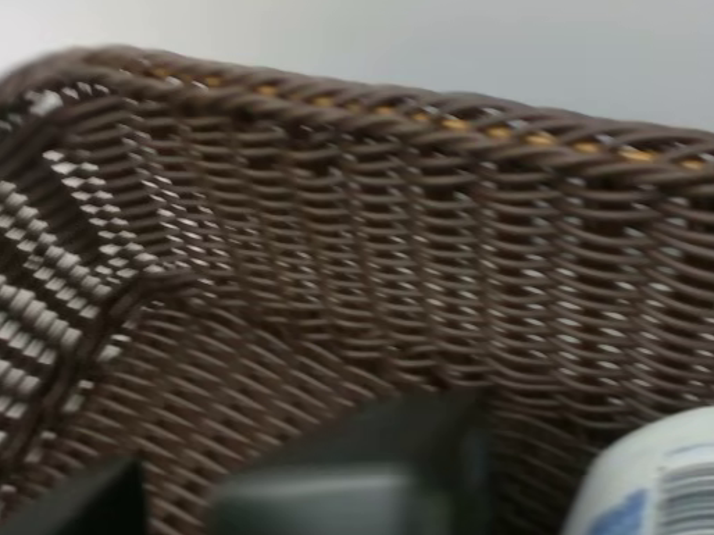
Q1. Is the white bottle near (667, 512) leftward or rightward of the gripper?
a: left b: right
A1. b

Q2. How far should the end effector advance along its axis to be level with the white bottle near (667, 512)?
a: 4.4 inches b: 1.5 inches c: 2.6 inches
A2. b

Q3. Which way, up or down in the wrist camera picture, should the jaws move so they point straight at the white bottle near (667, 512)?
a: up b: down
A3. b

